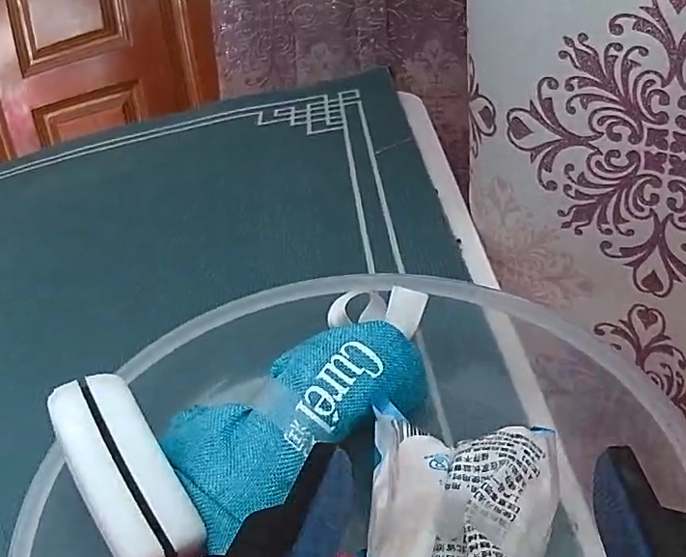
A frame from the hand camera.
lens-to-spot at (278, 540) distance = 9 centimetres.
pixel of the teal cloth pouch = (314, 421)
